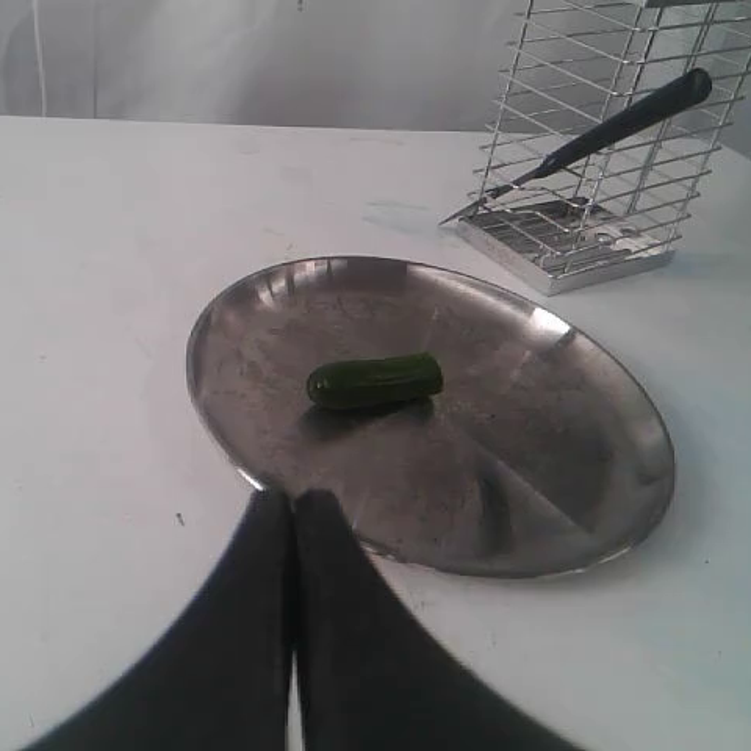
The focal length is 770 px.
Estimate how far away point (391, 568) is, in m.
0.324
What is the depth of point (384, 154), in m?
0.733
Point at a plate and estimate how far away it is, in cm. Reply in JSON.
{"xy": [532, 470], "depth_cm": 38.9}
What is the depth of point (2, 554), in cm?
30.1
